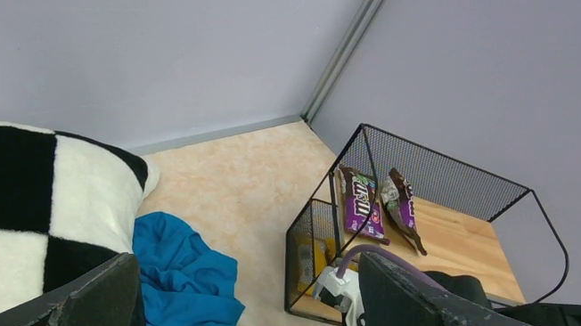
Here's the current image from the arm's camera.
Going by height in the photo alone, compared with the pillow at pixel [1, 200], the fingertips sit lower.
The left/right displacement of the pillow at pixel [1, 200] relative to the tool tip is 217 mm to the left.
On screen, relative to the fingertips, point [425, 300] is lower.
